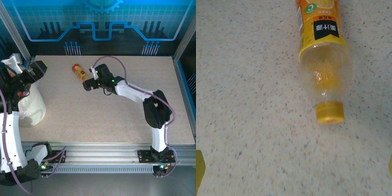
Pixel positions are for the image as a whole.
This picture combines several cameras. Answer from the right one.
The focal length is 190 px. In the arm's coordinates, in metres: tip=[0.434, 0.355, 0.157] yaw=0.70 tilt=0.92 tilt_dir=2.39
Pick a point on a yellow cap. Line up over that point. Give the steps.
Yellow cap: at (330, 113)
Spot straight below the gripper: (315, 170)
Gap right in the picture ≈ 0.023 m
Gap up in the picture ≈ 0.052 m
Picture right, in the arm's axes = (cos(yaw), sin(yaw)) = (cos(0.70), sin(0.70)) = (0.765, 0.644)
Picture up, in the arm's axes = (-sin(yaw), cos(yaw)) = (-0.644, 0.765)
Move = gap right × picture right + gap up × picture up = 0.023 × (0.765, 0.644) + 0.052 × (-0.644, 0.765) = (-0.016, 0.055) m
Target = tip + move = (0.434, 0.355) + (-0.016, 0.055) = (0.418, 0.410) m
Length of the move = √((-0.016)² + 0.055²) = 0.057 m
Lined up to begin with (within 0.02 m)? 0.057 ≥ 0.02, so no
